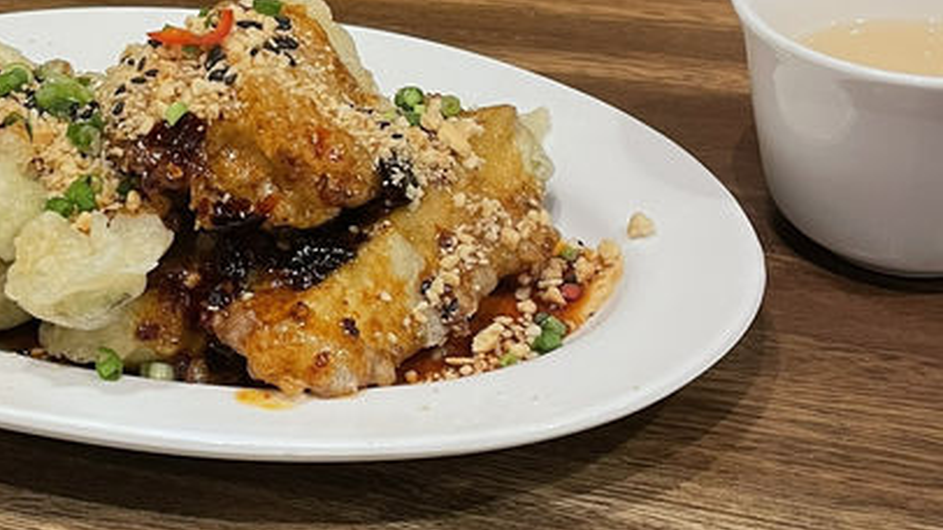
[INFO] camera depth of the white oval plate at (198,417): 63.7 centimetres
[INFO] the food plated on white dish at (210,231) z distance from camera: 68.8 centimetres
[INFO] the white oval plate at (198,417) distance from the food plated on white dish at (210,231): 6.6 centimetres
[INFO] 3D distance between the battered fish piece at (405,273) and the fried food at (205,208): 5.3 centimetres
